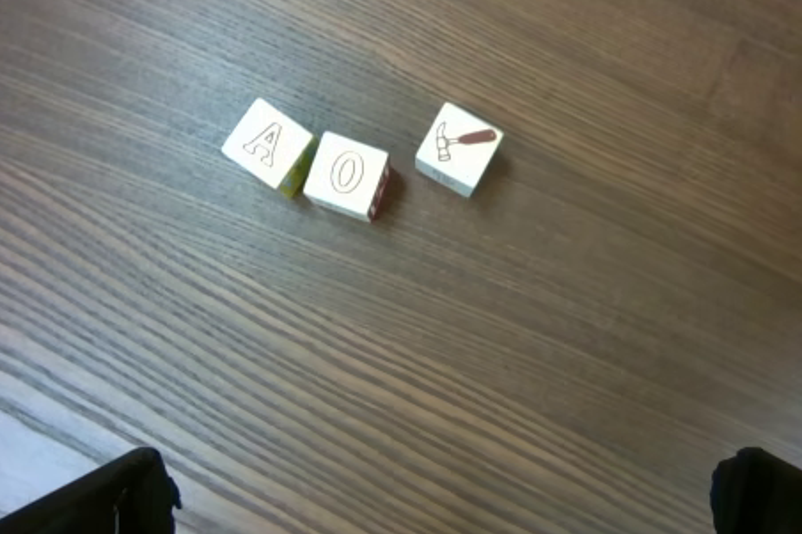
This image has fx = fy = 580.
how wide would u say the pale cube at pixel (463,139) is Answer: 3.0 centimeters
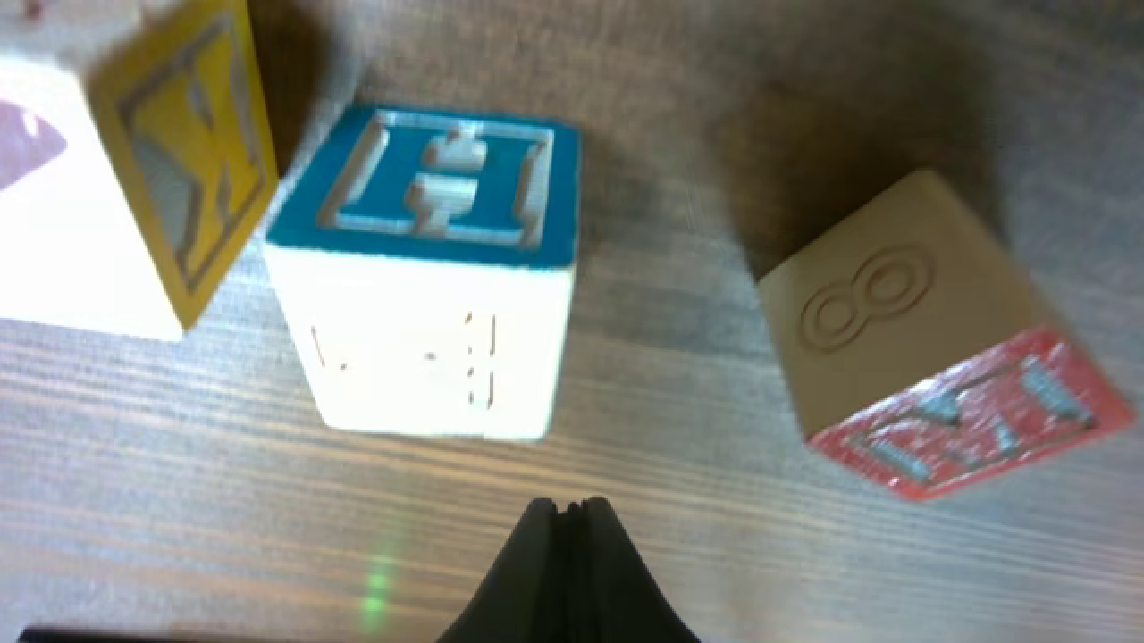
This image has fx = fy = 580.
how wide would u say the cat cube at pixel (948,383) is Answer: 3.1 centimeters
